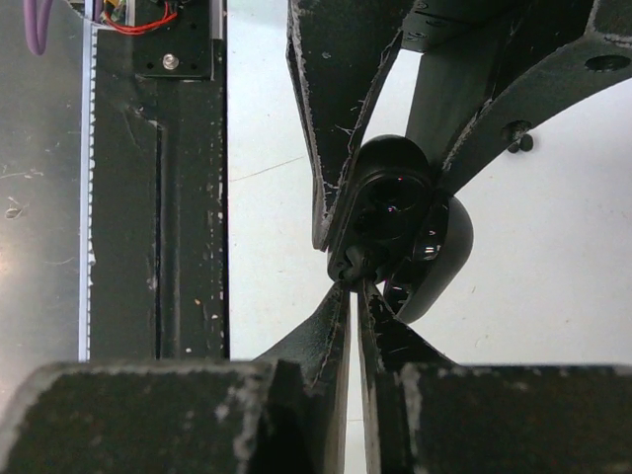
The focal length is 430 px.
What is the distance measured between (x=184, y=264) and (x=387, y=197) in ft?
1.055

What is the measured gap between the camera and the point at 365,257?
146mm

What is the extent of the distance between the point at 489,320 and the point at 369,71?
15.08 inches

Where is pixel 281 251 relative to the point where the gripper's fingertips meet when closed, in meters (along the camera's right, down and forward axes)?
(-0.045, -0.004, 0.269)

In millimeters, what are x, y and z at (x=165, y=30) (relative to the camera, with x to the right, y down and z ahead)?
(-144, -199, 422)

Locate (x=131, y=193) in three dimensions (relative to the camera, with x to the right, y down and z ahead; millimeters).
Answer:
(-171, -41, 413)

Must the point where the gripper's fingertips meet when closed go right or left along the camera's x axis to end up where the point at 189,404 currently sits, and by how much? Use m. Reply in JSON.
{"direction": "left", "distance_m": 0.023}

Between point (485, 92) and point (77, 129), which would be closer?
point (485, 92)

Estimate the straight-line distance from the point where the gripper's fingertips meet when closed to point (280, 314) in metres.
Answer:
0.275

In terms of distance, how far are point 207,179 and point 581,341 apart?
41.4cm

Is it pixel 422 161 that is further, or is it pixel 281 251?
pixel 281 251

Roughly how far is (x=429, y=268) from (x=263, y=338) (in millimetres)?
310

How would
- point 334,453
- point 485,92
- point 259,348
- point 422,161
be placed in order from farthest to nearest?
point 259,348
point 422,161
point 485,92
point 334,453

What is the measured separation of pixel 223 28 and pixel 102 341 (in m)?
0.321

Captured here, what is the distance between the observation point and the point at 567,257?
424 mm

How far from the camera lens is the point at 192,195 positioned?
0.417 meters

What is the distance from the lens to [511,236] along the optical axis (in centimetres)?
42.4

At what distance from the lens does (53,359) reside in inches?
15.85

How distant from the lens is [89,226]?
0.411 meters

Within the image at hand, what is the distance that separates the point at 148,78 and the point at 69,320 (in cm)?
23.7

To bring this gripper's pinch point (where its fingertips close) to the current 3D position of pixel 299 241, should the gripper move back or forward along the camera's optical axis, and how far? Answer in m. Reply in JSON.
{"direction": "forward", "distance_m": 0.270}

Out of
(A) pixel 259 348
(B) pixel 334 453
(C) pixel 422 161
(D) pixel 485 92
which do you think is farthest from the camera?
(A) pixel 259 348

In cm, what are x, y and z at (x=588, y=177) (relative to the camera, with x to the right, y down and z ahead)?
(29.3, -6.4, 43.0)

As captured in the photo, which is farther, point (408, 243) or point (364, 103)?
point (408, 243)

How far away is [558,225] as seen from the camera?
1.397 ft

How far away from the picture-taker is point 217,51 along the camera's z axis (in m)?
0.429

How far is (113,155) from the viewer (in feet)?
1.362
